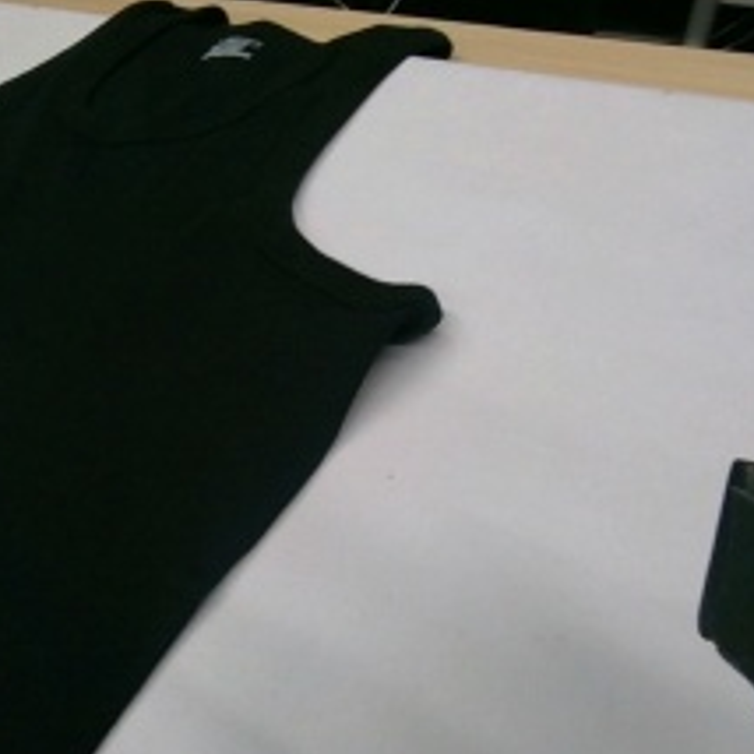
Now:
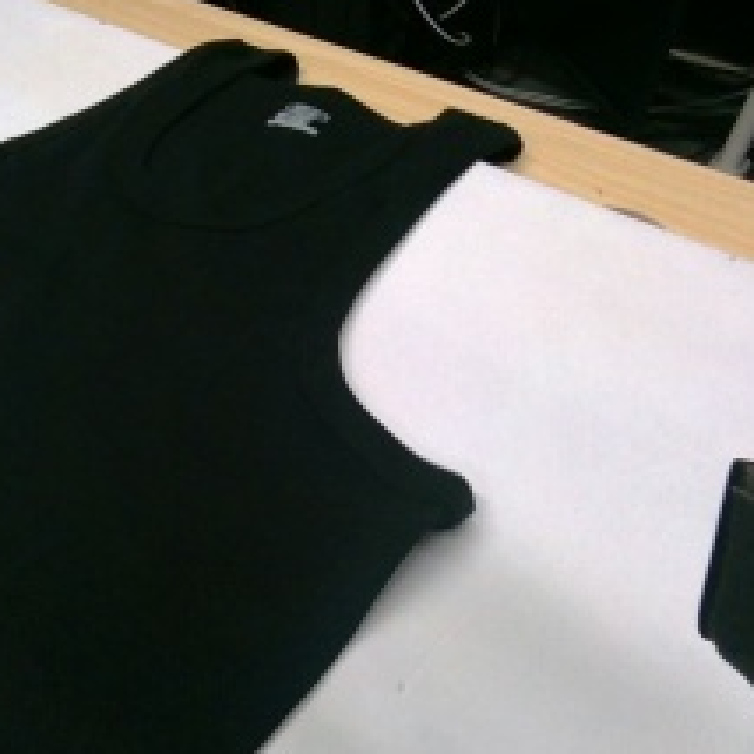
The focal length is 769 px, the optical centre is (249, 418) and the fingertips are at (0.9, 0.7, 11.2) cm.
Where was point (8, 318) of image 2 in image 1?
out of view
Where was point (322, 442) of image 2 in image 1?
[284, 285]
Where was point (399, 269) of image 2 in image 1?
[346, 144]
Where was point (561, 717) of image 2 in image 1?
[558, 476]
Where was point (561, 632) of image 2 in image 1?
[546, 408]
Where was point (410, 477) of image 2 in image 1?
[372, 297]
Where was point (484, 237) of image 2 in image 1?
[424, 110]
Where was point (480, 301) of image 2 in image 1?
[427, 158]
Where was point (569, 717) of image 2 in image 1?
[565, 475]
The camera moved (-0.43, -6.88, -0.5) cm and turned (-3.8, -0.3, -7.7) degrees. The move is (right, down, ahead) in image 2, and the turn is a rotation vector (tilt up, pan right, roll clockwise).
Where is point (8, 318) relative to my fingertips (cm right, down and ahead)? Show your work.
Same point in image 1: out of view, so can't triangulate
Depth: about 31.6 cm
Right of the camera = (x - centre x) * depth / focal length = (8 - 249) * 31.6 / 769 = -9.9 cm
Down from the camera = (y - centre y) * depth / focal length = (318 - 418) * 31.6 / 769 = -4.1 cm
Offset = (right, down, depth) - fingertips = (-9.9, -4.1, 31.6) - (0.9, 0.7, 11.2) = (-10.8, -4.8, 20.4) cm
Between the fingers? no
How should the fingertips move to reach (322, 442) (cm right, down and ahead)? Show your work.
Same point in image 1: (284, 285)
Lens distortion: small
With the camera's turn undone = (284, 285) rotated by (3.8, 0.3, 7.7) degrees = (310, 238)
Disparity in y = 238 - 442 = -204 px
Pixels from centre = 238 - 418 = -180 px
Depth = (focal length * move down - pixels from centre * move ahead) / disparity = (769 * (-6.88) - (-180) * (-0.5)) / (-204) = (-5290.72 - 90) / (-204) = -5380.72 / (-204) = 26.4 cm
Right of the camera = (x - centre x) * depth / focal length = (322 - 249) * 26.4 / 769 = 2.5 cm
Down from the camera = (y - centre y) * depth / focal length = (442 - 418) * 26.4 / 769 = 0.8 cm
Offset = (right, down, depth) - fingertips = (2.5, 0.8, 26.4) - (0.9, 0.7, 11.2) = (1.6, 0.1, 15.2) cm
Between the fingers? no
